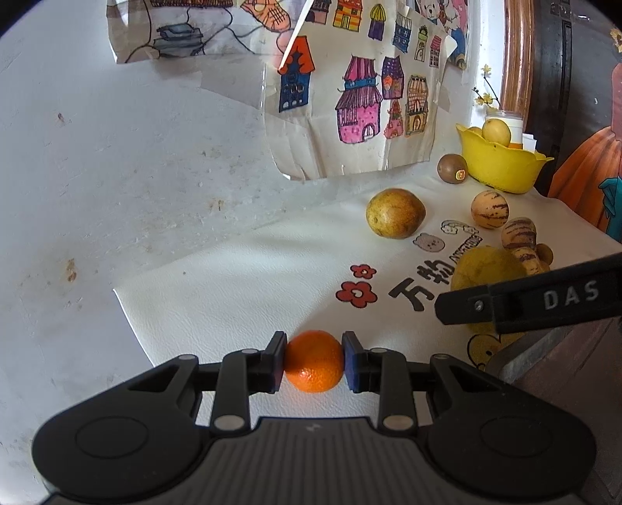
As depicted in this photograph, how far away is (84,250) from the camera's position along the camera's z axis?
0.582 ft

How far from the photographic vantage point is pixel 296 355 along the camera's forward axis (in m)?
0.135

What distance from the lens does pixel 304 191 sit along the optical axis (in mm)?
319

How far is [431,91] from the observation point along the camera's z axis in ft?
1.278

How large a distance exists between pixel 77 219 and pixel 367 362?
0.224 meters

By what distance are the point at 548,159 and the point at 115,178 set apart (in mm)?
673

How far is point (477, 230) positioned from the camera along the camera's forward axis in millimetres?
328

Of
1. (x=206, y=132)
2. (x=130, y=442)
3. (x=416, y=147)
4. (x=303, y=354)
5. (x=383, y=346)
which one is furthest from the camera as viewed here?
(x=416, y=147)

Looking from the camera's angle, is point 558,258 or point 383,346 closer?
point 383,346

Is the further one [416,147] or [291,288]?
[416,147]

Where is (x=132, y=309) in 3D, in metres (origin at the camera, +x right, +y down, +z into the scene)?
(-0.139, 0.030, 0.188)

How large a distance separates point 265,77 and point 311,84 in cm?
5.5

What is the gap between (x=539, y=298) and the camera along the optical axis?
0.079 meters

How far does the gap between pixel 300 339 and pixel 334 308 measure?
0.071 m

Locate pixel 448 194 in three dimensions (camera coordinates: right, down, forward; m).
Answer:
(0.221, -0.123, 0.424)

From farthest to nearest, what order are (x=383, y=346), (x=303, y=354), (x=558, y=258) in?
(x=558, y=258) → (x=383, y=346) → (x=303, y=354)

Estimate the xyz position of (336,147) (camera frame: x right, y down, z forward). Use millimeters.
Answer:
(26, -140, 307)

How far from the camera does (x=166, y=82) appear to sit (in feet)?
0.542

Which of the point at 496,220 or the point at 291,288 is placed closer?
the point at 291,288

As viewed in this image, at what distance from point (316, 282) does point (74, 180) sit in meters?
0.210

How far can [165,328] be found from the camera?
6.99 inches

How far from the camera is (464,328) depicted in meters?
0.193

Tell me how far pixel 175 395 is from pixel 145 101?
206 mm
